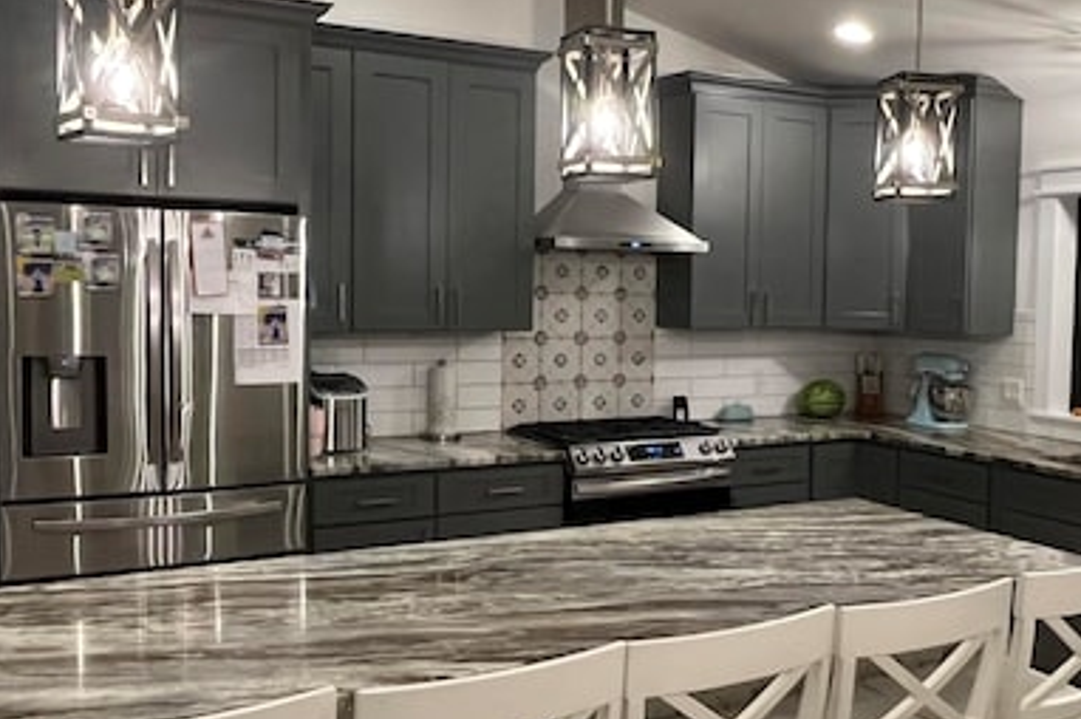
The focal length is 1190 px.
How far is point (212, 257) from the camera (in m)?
3.74
